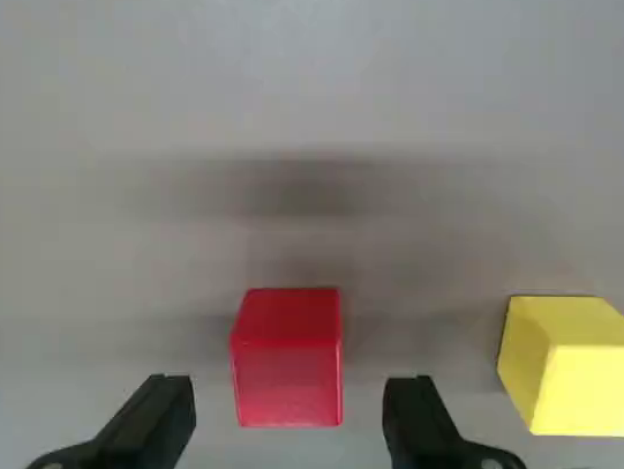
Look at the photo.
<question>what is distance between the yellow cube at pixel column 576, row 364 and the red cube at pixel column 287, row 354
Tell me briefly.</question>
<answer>Somewhere around 12.4 centimetres.</answer>
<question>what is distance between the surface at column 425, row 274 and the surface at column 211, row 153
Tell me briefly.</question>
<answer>Somewhere around 12.1 centimetres.</answer>
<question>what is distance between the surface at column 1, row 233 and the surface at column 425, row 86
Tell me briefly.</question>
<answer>Somewhere around 21.7 centimetres.</answer>
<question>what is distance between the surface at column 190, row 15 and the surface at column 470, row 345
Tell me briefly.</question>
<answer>Somewhere around 21.2 centimetres.</answer>
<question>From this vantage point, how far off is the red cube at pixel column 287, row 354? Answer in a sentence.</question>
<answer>I'd estimate 18.4 centimetres.</answer>
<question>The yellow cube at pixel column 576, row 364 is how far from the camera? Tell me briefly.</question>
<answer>18.7 centimetres or so.</answer>
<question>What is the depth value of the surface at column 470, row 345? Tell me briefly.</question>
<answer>About 24.0 centimetres.</answer>
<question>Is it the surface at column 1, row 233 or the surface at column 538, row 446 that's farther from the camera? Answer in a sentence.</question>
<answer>The surface at column 538, row 446 sits farther back.</answer>
